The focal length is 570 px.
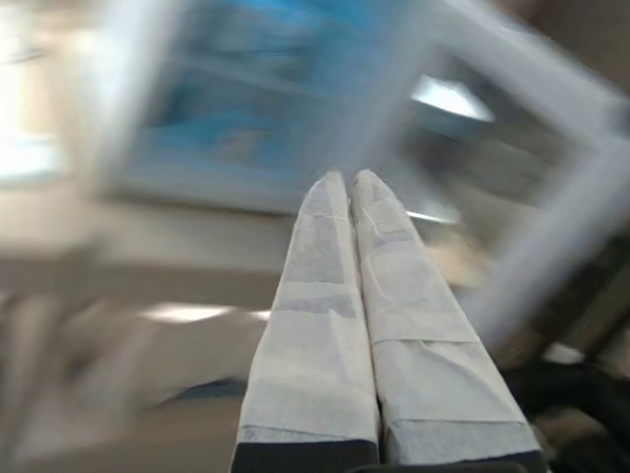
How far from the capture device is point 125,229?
0.782 meters

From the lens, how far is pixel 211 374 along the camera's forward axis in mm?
1189

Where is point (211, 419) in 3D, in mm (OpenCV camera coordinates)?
(-222, 388, 1221)

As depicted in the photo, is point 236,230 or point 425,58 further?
point 236,230

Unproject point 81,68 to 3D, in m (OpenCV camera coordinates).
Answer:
(-0.355, -0.256, 0.849)

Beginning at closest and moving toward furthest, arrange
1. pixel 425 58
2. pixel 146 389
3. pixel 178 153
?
pixel 425 58
pixel 178 153
pixel 146 389

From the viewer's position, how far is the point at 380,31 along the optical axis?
837mm

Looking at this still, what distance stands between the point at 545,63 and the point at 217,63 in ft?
1.616

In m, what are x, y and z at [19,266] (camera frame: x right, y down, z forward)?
(-0.351, 0.035, 0.667)

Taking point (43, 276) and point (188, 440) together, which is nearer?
point (43, 276)

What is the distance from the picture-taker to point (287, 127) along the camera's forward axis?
99.6cm

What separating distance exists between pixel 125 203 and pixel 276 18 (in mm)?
364

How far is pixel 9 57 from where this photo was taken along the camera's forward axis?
0.973 meters

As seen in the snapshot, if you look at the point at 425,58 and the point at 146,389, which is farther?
the point at 146,389

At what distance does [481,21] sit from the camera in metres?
0.700

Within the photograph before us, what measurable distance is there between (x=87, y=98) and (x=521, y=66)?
1.967 ft

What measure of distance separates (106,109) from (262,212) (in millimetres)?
321

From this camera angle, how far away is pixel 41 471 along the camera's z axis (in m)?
1.021

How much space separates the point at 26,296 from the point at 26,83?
42.7 centimetres

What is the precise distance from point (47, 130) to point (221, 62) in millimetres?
289

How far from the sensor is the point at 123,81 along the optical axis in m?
0.711

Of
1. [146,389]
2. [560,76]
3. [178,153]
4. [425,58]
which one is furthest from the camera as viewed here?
[146,389]

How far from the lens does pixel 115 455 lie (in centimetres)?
109.4
